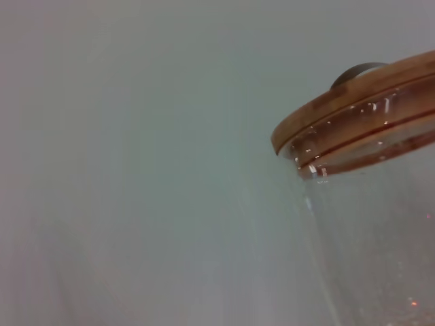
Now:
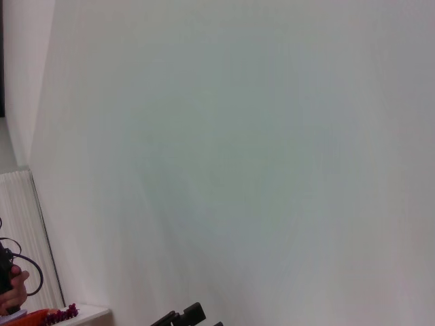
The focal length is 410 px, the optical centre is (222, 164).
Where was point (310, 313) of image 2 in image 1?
out of view
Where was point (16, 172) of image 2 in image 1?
out of view
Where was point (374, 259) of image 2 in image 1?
[248, 313]
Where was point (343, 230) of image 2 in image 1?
[225, 288]
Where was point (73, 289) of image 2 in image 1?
out of view
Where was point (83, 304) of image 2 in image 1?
out of view
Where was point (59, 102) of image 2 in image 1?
out of view
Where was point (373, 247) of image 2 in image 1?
[247, 302]
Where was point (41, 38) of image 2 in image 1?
out of view
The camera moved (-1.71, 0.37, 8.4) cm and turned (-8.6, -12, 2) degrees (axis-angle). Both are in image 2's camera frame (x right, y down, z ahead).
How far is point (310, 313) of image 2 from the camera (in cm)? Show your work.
Match in image 1: out of view, so can't triangulate
Depth ≈ 60.1 cm
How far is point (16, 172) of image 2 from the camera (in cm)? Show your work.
Match in image 1: out of view, so can't triangulate
Depth ≈ 223.8 cm
